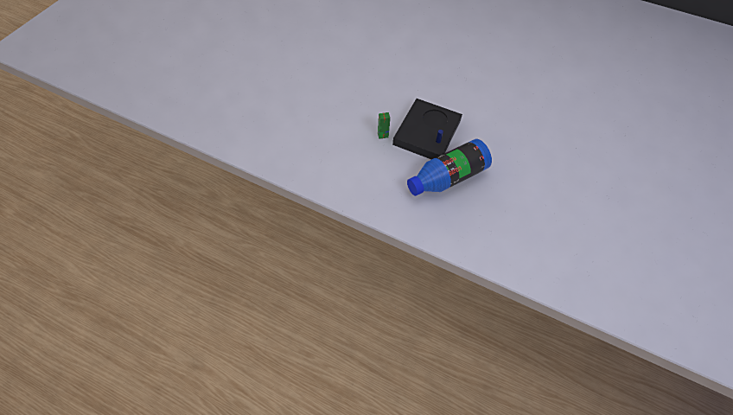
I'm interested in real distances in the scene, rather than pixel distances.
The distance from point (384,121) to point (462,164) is 16cm.
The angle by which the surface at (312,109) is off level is 0 deg.
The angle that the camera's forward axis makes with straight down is 32 deg.
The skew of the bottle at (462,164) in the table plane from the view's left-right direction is 30 deg.
